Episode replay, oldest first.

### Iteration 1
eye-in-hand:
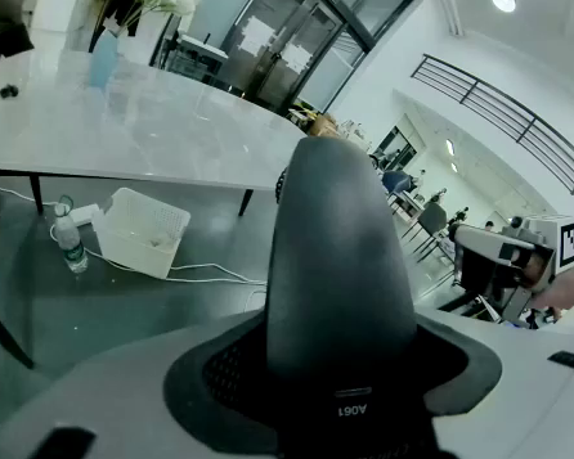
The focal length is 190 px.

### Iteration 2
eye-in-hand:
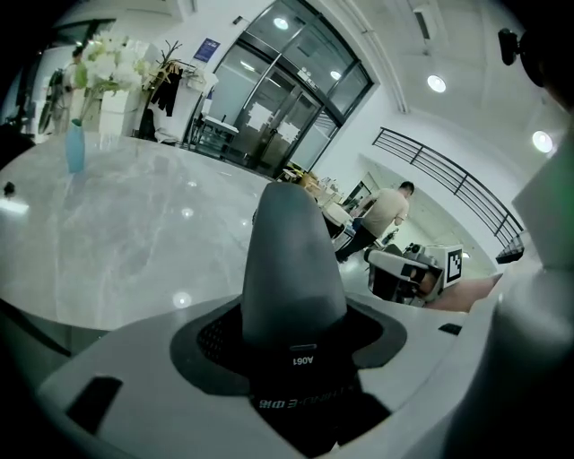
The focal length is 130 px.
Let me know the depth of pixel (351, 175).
4.18 m.
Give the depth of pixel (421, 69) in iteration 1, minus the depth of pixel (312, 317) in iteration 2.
2.94 m.
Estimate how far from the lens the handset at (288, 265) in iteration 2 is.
0.09 m.
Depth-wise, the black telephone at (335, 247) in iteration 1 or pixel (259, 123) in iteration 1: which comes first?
The black telephone at (335, 247) in iteration 1.
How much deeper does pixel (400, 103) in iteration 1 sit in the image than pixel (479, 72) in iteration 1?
1.68 m.
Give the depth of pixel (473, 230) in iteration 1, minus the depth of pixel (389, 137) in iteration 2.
-3.09 m.
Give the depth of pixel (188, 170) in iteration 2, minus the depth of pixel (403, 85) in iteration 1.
-3.00 m.
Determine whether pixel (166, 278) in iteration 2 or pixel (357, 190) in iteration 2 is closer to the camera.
Pixel (166, 278) in iteration 2.
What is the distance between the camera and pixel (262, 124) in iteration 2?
2.62 m.
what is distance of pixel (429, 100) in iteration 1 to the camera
3.06 m.
